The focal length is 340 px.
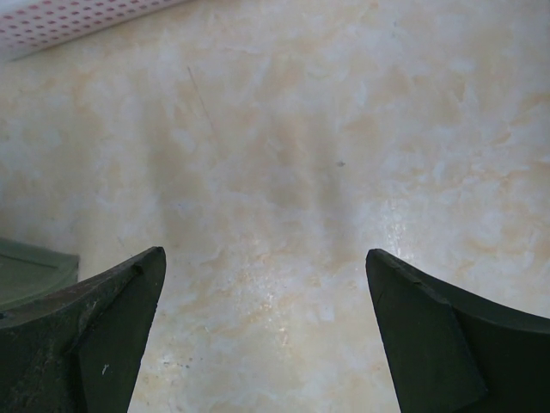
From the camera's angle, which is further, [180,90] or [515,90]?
[180,90]

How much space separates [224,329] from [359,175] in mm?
171

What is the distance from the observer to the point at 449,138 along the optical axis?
0.252 m

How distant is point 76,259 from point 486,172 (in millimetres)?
354

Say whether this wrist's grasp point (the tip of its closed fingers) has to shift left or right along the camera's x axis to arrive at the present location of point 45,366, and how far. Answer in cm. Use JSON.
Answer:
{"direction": "left", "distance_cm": 4.5}

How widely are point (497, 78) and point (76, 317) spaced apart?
0.966 ft

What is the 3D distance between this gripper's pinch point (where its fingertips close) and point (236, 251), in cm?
13.7

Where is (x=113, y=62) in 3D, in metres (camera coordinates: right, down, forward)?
(-0.142, -0.130, 0.294)

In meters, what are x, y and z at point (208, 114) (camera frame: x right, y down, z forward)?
(-0.056, -0.079, 0.282)

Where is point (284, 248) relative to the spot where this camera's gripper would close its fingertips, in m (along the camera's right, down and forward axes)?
(0.011, 0.011, 0.126)

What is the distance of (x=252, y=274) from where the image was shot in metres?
0.280

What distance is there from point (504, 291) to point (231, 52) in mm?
283

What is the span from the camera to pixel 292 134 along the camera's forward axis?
0.271 metres

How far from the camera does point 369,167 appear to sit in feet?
0.860

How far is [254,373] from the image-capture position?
0.929ft

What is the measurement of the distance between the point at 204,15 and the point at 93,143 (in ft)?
0.484

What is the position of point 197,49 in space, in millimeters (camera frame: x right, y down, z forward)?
(-65, -134, 281)

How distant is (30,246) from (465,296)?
0.361 meters

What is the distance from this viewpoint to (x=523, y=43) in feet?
0.792

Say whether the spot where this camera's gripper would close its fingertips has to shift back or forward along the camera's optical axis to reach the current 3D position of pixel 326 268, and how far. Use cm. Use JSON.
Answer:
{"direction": "forward", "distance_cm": 12.1}

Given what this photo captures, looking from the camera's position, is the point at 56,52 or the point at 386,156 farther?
the point at 56,52

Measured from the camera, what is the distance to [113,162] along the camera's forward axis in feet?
0.977

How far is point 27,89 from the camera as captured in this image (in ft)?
1.015

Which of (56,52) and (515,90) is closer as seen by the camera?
(515,90)

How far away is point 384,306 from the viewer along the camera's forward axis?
0.127 metres
